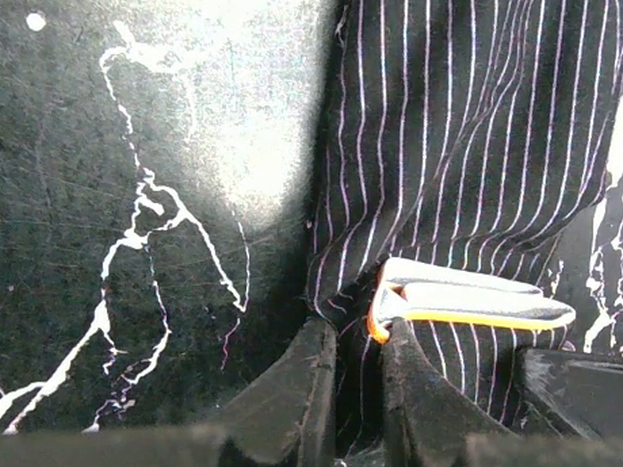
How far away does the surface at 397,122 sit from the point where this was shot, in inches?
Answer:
5.5 in
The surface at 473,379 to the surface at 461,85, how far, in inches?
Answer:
3.1 in
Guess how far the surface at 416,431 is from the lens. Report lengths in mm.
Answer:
74 mm
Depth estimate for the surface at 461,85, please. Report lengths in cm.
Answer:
14.1 cm
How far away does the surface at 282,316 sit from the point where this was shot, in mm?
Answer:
152 mm
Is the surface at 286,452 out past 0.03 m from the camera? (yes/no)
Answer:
Yes
